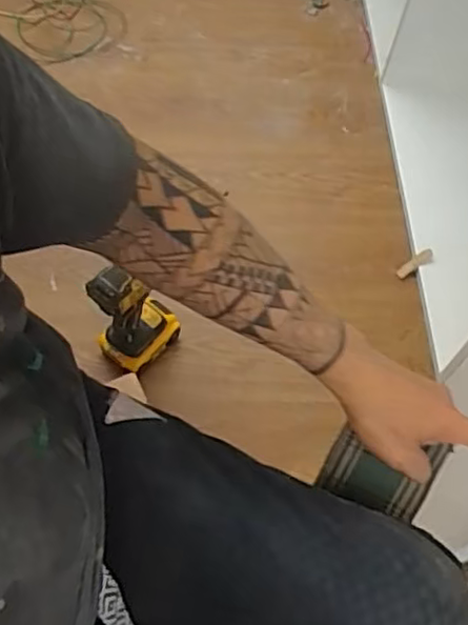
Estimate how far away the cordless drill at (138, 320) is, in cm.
96.7
